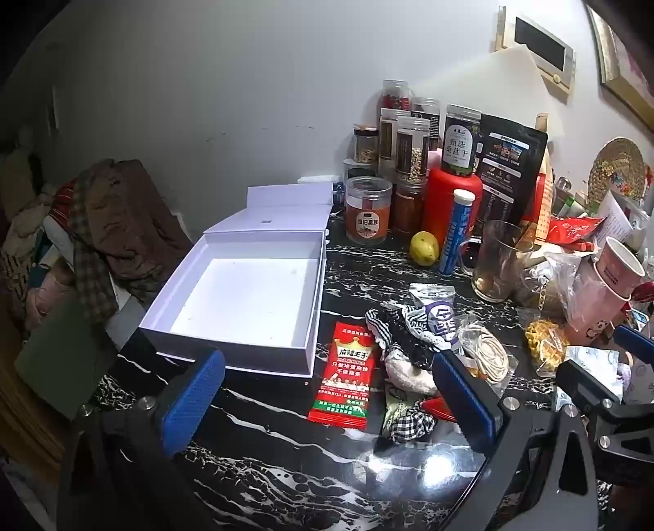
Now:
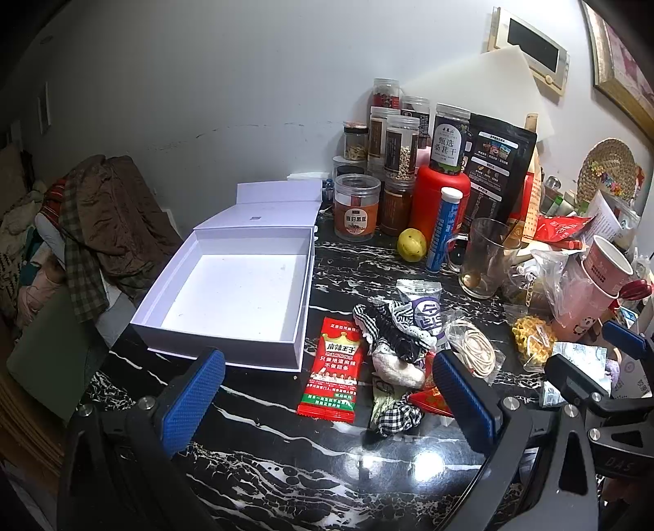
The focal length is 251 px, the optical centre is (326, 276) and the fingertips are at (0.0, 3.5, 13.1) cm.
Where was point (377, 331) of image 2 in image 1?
[390, 336]
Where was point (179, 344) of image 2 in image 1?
[188, 348]
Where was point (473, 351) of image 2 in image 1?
[487, 356]
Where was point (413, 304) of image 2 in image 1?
[426, 309]
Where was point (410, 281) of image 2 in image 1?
[423, 285]
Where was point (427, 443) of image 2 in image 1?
[439, 449]
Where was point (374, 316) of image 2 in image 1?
[387, 321]
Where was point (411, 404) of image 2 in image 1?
[424, 412]
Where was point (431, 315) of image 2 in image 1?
[444, 320]
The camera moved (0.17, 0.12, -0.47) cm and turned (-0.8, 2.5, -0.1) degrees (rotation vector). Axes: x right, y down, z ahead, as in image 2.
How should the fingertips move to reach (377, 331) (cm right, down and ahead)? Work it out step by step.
In image 1: (390, 336)
Lens distortion: small
Without the rotation = (390, 336) rotated by (0.8, -2.5, 0.1) degrees = (378, 332)
Parallax in x = 378 − 377 = 1 px, too small to triangulate
Depth by eye ≈ 26.6 cm
Right of the camera ≈ 5.6 cm
Down from the camera ≈ 6.0 cm
Offset = (right, down, depth) − fingertips = (5.6, 6.0, 26.6) − (0.0, 3.5, 13.1) = (5.6, 2.5, 13.5) cm
Between the fingers? no
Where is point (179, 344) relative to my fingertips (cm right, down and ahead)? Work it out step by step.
In image 1: (188, 348)
Lens distortion: too large to triangulate
Depth by eye ≈ 25.9 cm
Right of the camera ≈ -17.7 cm
Down from the camera ≈ 8.2 cm
Offset = (right, down, depth) − fingertips = (-17.7, 8.2, 25.9) − (0.0, 3.5, 13.1) = (-17.7, 4.7, 12.8) cm
Between the fingers? no
